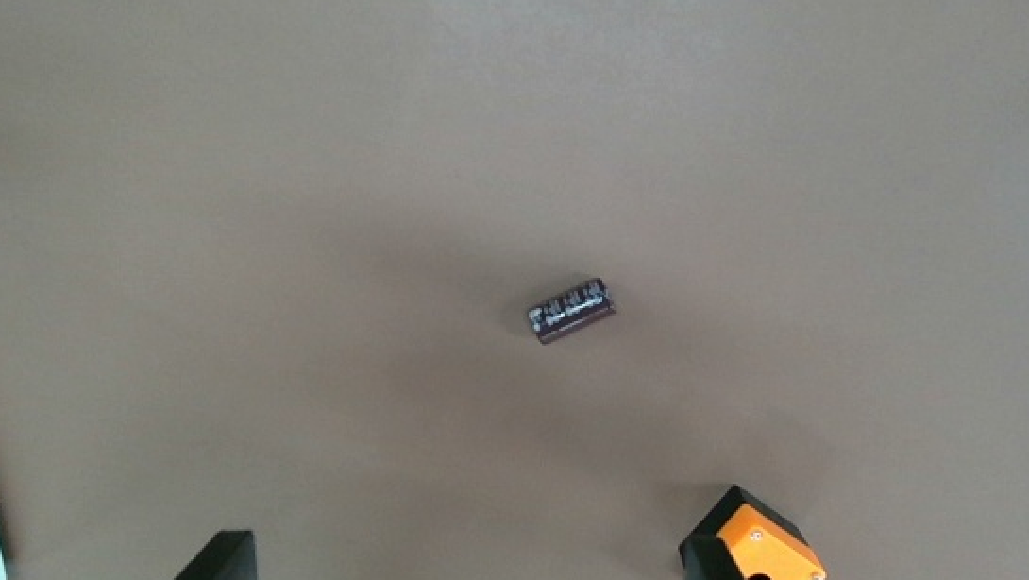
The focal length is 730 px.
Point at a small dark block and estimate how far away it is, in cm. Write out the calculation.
Position in the image: (582, 305)
Edges: (531, 329), (608, 293)
Span in the image = sqrt((608 - 531)^2 + (329 - 293)^2) = 85 px
Actual span ≈ 6.3 cm
Distance = focal length * actual span / span in the image = 730 * 6.3 / 85 = 54.1 cm
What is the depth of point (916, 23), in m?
0.513
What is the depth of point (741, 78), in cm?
52.6
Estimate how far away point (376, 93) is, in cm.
53.8
